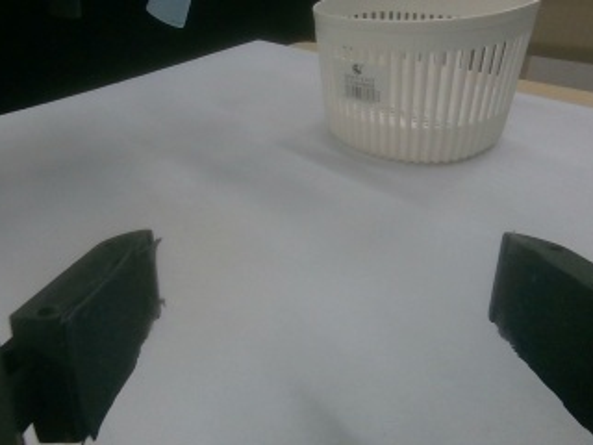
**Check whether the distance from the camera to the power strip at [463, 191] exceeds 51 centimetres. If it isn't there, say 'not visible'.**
not visible

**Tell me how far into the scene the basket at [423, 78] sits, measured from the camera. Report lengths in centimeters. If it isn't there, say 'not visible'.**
26.7 centimetres

